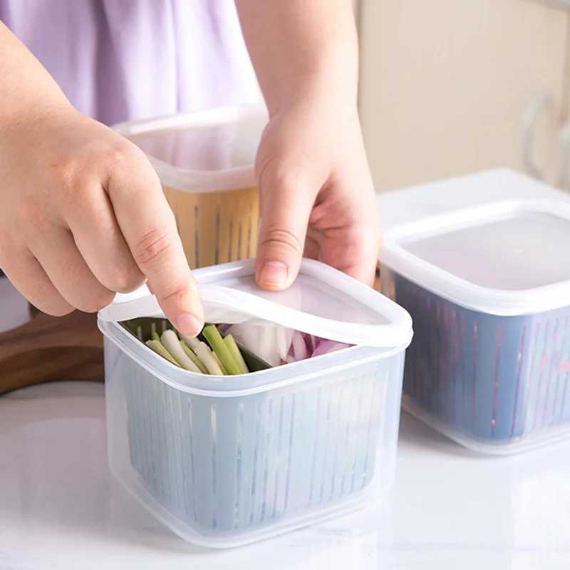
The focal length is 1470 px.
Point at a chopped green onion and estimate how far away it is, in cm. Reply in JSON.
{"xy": [221, 350], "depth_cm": 67.2}
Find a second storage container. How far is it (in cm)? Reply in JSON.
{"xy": [207, 177], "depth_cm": 83.7}
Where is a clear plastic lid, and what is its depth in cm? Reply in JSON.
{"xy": [287, 308], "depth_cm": 66.1}
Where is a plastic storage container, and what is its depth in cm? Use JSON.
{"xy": [259, 414], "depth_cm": 64.6}
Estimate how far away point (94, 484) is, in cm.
70.9
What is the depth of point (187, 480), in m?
0.660
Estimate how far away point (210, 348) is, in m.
0.679
